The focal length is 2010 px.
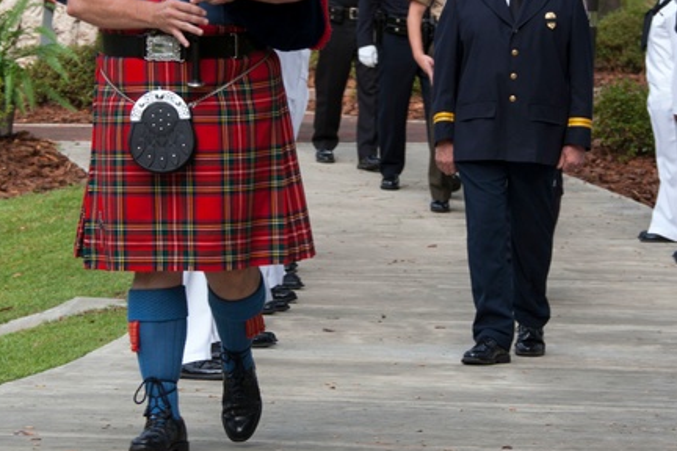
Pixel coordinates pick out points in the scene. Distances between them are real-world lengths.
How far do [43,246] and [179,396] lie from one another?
492cm

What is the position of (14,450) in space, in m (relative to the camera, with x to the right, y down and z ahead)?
(-1.07, 0.74, 6.75)

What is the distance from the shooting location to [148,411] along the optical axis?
6.72m

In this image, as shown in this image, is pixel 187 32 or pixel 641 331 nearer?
pixel 187 32

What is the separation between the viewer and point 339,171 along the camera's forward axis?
14.8 m

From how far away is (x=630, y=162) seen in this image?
15733mm

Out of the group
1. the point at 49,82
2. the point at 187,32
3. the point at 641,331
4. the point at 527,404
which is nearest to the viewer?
the point at 187,32

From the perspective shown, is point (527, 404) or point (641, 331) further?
point (641, 331)

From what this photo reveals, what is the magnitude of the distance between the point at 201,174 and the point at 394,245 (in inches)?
216

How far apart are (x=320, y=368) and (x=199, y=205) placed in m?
2.29

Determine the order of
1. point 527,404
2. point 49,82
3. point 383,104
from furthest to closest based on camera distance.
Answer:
point 49,82
point 383,104
point 527,404

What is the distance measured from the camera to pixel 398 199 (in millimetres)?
13544

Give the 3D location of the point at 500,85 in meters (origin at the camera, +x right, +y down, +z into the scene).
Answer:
(0.72, -0.62, 8.86)

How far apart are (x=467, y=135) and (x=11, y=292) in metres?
3.61

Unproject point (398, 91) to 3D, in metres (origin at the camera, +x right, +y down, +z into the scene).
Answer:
(0.41, -0.91, 13.57)

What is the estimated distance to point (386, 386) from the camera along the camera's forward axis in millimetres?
8266

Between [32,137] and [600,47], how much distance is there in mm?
9833

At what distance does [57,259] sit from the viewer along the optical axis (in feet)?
39.8

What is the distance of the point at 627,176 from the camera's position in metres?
15.2

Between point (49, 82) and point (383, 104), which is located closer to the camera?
point (383, 104)

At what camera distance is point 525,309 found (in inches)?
356

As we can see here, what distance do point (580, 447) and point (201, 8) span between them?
207cm

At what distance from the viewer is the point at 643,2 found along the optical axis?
1277 inches
